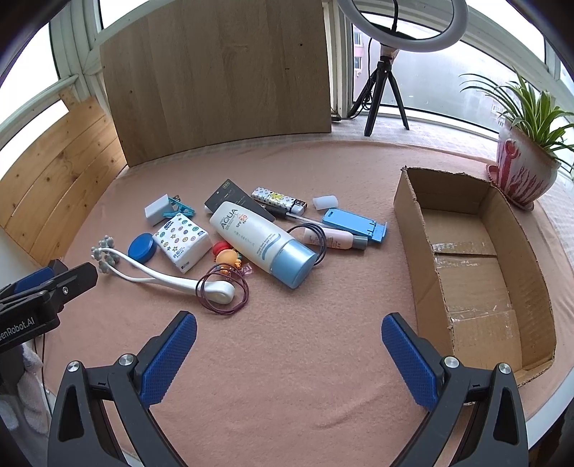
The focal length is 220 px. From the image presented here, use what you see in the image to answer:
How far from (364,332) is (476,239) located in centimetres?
21.5

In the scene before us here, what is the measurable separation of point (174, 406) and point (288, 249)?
201 millimetres

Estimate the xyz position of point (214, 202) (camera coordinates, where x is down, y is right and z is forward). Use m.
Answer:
(-0.065, -0.102, 0.290)

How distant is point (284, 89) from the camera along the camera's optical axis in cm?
36.8

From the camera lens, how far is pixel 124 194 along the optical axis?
1.285 ft

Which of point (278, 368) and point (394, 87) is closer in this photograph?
point (278, 368)

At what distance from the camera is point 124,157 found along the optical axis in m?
0.490

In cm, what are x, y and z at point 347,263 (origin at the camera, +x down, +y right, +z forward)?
(1.5, 6.5, 23.7)

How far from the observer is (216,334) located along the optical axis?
0.667 feet

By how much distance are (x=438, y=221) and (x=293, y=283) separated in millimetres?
217

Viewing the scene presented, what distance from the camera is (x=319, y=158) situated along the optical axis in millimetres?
364

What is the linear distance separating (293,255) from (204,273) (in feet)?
0.367

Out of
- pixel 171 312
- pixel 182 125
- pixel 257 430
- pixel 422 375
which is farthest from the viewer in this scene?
pixel 182 125

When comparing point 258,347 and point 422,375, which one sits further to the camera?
point 258,347

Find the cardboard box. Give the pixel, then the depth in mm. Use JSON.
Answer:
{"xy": [427, 287], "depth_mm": 166}

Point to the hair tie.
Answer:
[222,293]

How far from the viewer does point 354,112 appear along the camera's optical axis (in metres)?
0.464

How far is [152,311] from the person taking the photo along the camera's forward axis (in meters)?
0.223

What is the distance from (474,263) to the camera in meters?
0.207
